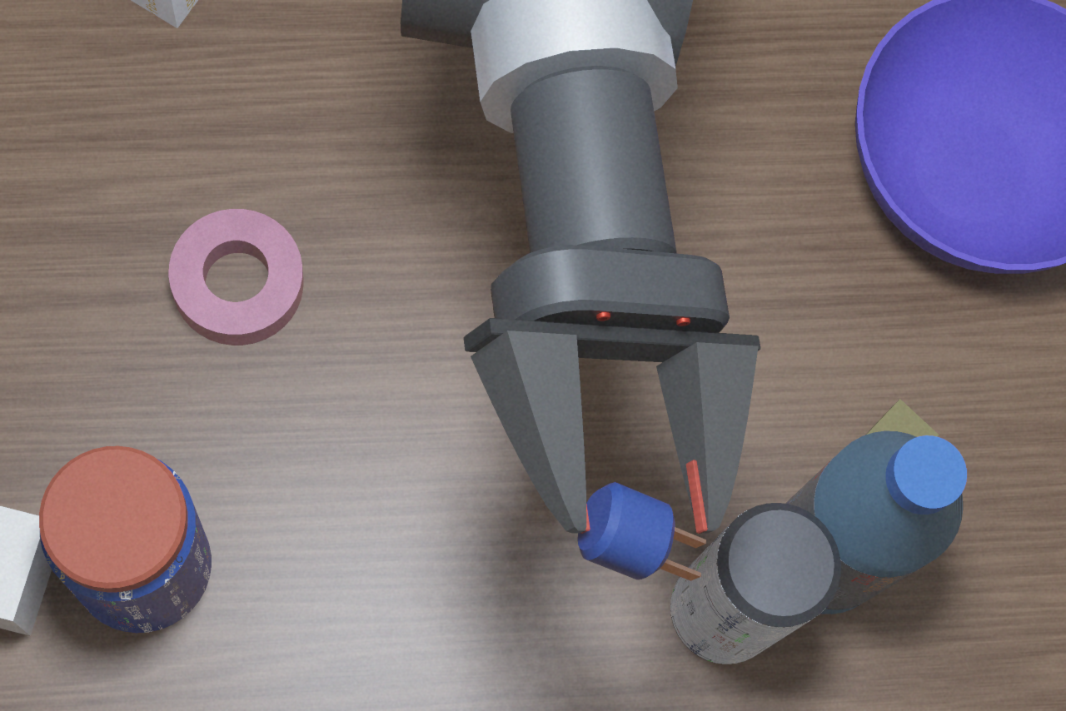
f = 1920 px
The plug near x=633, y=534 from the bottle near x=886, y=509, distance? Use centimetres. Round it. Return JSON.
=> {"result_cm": 18}
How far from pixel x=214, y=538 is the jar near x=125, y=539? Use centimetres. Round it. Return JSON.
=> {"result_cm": 13}
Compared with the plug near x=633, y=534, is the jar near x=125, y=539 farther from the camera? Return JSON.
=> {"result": true}
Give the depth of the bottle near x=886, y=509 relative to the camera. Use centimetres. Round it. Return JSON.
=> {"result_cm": 79}
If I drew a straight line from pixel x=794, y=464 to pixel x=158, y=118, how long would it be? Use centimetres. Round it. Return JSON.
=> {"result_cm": 37}
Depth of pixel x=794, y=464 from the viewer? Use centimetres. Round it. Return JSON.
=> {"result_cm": 96}
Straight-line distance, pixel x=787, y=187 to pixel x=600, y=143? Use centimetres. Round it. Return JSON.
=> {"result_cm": 33}
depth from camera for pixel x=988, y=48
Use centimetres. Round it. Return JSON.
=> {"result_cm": 100}
